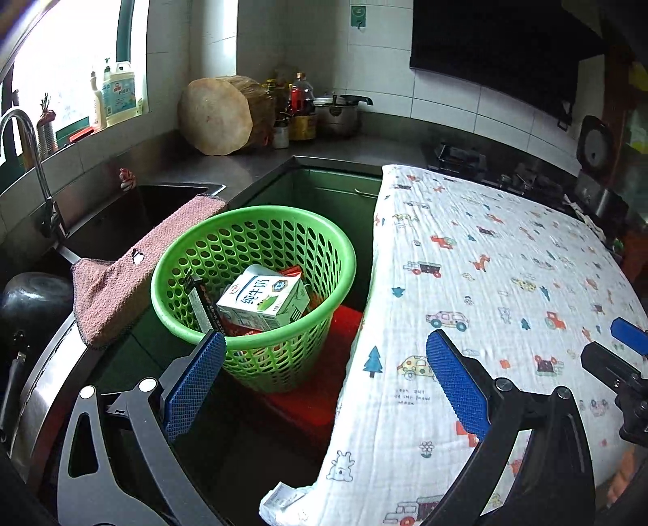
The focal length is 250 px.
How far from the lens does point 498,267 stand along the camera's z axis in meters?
0.33

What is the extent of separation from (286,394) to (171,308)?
0.821 ft

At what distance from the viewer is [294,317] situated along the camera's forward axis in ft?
0.98

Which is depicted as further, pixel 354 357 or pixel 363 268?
pixel 363 268

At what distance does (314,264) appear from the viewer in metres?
0.42

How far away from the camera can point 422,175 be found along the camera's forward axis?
0.62 meters

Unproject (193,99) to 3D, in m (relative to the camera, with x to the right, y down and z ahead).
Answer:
(-0.478, -0.583, 0.664)

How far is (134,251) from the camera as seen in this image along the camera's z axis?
345 millimetres

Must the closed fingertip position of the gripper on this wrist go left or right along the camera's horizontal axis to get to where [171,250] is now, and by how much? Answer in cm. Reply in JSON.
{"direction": "left", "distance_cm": 22.5}

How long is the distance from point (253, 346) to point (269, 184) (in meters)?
0.56

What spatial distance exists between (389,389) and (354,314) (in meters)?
0.33

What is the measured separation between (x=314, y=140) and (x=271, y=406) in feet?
3.06

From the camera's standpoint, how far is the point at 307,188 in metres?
0.83

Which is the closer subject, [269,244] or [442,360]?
[442,360]

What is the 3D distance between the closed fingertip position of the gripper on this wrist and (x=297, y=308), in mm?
181

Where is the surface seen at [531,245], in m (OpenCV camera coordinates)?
(0.415, -0.031, 0.381)

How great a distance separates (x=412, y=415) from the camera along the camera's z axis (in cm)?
17.2

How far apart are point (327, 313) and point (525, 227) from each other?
51.5 cm

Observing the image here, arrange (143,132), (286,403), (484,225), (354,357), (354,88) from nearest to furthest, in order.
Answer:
(354,357)
(286,403)
(484,225)
(143,132)
(354,88)

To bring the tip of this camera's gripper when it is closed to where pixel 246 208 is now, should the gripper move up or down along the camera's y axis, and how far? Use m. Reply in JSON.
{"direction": "up", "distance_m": 0.124}

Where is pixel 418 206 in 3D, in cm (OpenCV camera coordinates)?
(18.5, -11.1, 46.9)

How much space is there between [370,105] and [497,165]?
690 mm

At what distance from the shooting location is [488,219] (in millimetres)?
448

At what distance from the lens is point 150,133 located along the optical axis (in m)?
0.66

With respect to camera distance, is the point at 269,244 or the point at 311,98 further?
the point at 311,98

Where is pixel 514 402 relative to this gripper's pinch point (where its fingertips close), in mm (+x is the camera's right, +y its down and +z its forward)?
(59, 10, -78)

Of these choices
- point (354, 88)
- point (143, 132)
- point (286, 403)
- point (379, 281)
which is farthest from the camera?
point (354, 88)
